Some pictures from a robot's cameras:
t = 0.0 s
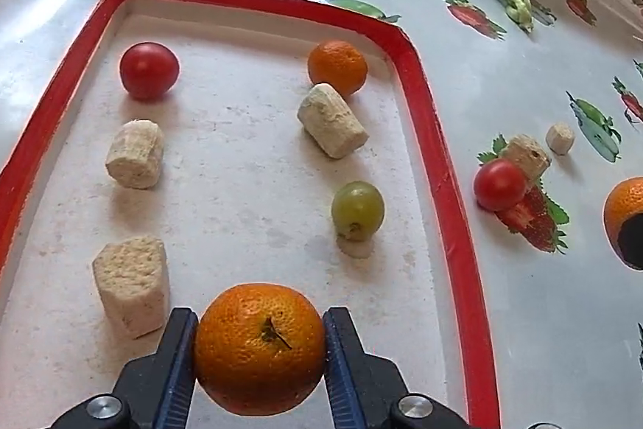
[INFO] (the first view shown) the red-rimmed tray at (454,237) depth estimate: 0.206 m.
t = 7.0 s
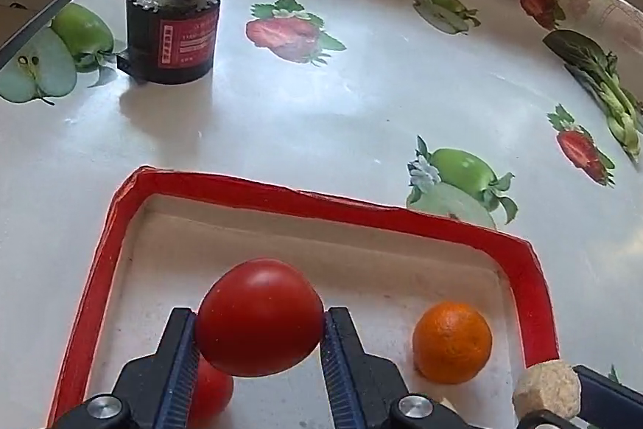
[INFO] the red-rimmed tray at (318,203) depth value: 0.202 m.
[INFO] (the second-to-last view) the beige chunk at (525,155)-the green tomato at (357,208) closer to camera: The green tomato.
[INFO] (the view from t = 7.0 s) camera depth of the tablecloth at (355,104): 0.291 m.
